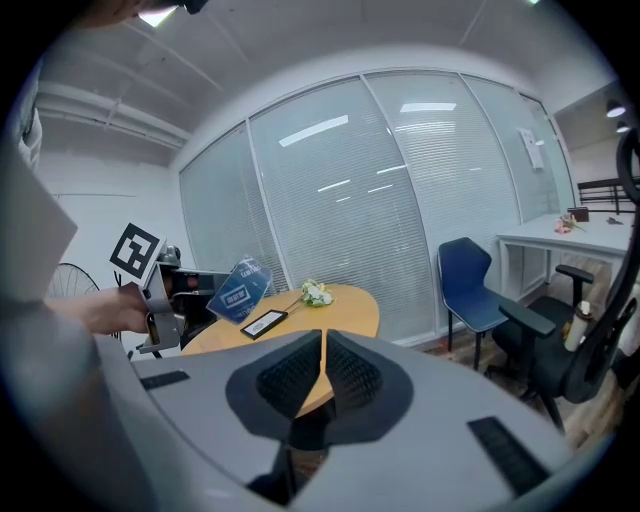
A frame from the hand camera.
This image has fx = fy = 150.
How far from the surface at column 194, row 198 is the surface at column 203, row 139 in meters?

0.698 meters

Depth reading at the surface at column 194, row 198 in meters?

1.296 meters

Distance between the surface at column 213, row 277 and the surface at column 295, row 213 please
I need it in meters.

1.004 meters

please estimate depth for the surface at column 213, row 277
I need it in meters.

0.172 meters

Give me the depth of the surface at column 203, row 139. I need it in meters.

1.174 meters

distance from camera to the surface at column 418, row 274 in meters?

1.006 meters

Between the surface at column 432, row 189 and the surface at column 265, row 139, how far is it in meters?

1.392 meters

